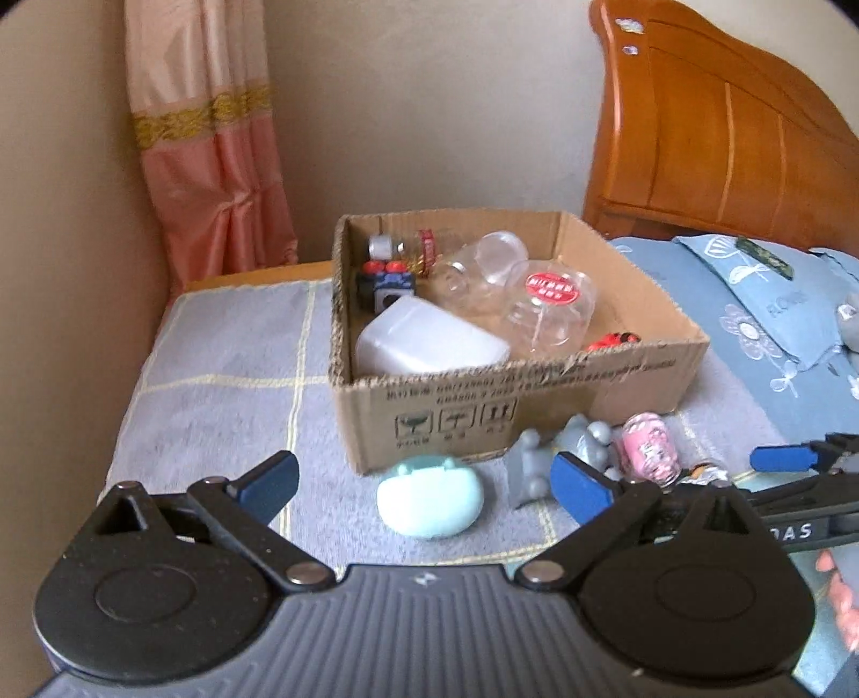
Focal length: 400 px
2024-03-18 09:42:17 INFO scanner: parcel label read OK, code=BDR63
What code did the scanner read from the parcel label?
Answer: BDR63
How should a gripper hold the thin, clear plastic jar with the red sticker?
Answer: Gently, without squeezing hard
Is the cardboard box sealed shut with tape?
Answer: No, the box is open at the top.
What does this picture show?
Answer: A gripper with blue fingertips faces a bed where an open cardboard box holds clear plastic containers and other items, with a few more objects lying in front of it.
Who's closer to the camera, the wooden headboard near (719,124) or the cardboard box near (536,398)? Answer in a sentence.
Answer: Between the wooden headboard near (719,124) and the cardboard box near (536,398), the lens is nearest to the cardboard box.
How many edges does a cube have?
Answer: Twelve
